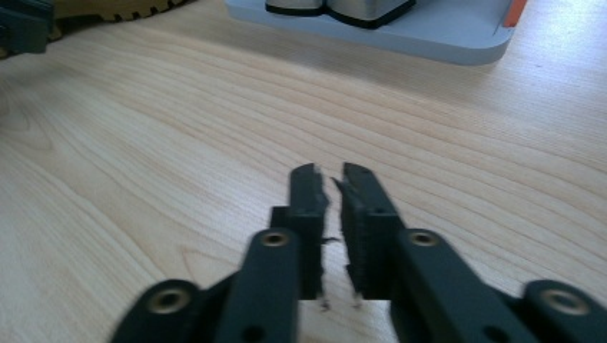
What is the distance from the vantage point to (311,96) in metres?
0.204

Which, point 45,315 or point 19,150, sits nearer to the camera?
point 45,315

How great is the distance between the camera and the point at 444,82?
0.194 m

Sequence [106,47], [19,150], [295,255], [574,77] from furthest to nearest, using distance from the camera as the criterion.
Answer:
[106,47]
[19,150]
[574,77]
[295,255]

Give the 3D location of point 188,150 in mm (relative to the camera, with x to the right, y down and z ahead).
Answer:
(-70, -12, 191)

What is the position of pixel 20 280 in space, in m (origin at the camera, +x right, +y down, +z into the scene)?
(-0.139, 0.055, 0.153)

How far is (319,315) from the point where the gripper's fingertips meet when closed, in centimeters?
5.2

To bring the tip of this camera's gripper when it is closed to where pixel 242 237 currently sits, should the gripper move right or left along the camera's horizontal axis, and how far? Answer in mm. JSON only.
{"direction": "left", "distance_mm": 38}

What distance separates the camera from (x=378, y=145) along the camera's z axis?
17.1 cm

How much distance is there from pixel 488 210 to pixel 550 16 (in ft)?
0.576

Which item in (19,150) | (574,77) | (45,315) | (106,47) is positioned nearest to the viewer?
(45,315)

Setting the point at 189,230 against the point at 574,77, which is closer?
the point at 189,230

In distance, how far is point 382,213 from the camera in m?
0.075

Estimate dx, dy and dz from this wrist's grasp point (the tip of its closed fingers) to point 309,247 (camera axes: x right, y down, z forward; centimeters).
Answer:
(-0.7, 1.3, -3.5)

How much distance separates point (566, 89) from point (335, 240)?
16.3 cm

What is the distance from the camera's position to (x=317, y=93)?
0.205m

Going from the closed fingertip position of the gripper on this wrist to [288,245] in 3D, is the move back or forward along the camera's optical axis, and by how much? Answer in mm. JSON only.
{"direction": "back", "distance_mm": 44}

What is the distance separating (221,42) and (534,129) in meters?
0.233

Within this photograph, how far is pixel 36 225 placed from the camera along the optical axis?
17.3cm

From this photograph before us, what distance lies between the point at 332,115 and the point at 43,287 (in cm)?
17.5

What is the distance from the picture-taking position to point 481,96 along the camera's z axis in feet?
0.596

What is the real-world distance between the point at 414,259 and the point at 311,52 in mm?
203

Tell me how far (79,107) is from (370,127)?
219 millimetres

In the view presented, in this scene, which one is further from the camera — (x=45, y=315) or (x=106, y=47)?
(x=106, y=47)

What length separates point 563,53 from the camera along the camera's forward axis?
19.4 centimetres

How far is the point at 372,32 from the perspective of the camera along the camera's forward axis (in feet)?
0.724

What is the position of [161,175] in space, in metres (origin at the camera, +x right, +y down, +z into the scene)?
(-0.083, 0.002, 0.182)
